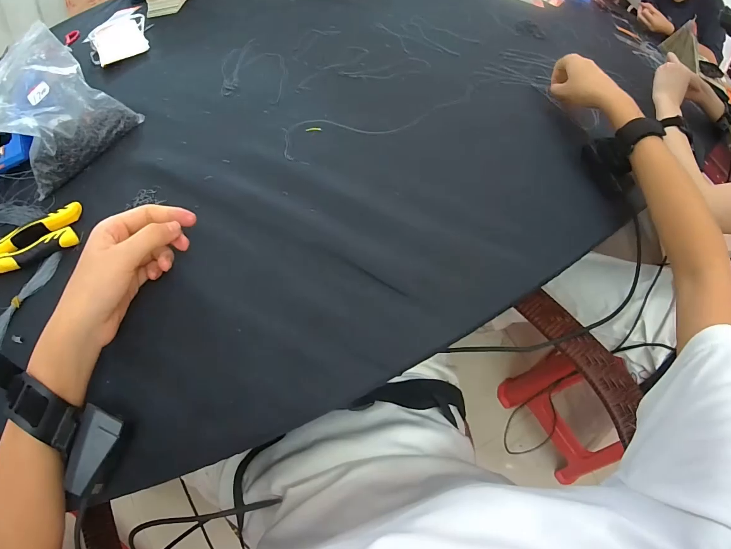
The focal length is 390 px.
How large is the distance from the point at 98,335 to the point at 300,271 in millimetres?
160

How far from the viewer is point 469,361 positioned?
3.413 ft

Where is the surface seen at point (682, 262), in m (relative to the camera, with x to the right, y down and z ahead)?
(0.275, -0.006, 0.251)

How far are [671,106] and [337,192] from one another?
54.3cm

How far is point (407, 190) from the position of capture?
34.1 centimetres

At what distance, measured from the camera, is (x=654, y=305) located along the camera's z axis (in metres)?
0.506

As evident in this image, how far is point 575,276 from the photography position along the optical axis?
626mm

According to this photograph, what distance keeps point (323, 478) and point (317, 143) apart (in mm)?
329

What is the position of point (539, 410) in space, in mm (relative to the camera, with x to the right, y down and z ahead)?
(428, 339, 845)

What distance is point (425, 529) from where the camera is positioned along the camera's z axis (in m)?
0.197

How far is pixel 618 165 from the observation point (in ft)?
1.078

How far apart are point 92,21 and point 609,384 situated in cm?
118.4

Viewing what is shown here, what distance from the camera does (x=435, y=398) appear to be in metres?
0.436

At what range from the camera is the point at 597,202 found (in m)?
0.348

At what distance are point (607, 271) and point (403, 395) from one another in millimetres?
447

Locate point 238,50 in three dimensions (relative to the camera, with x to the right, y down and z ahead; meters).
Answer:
(-0.186, -0.327, 0.478)

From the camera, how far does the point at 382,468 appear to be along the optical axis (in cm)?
33.4

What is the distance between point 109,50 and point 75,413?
1.994ft
